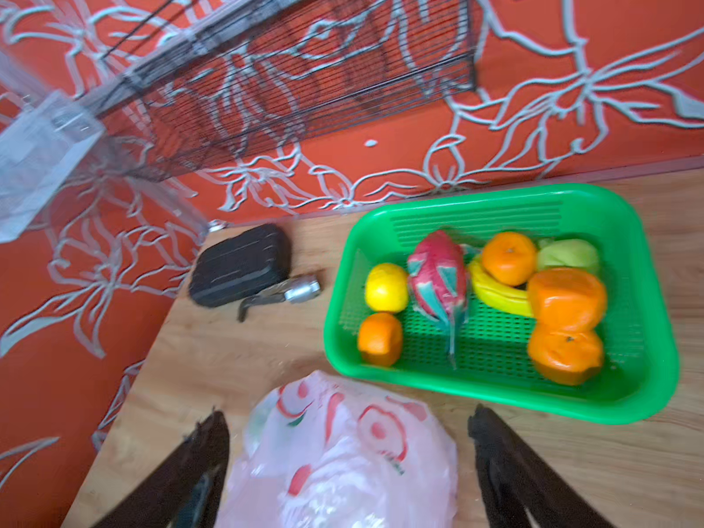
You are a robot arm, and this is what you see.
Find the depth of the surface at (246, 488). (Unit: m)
0.384 m, roughly.
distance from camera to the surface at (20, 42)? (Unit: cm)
About 53.2 cm.
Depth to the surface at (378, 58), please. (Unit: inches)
The camera is 17.0 in from the surface at (378, 58).
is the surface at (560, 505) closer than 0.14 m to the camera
yes
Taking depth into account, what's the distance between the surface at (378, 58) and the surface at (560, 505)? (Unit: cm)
Around 49.6 cm, point to point.
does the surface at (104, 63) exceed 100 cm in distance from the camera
no
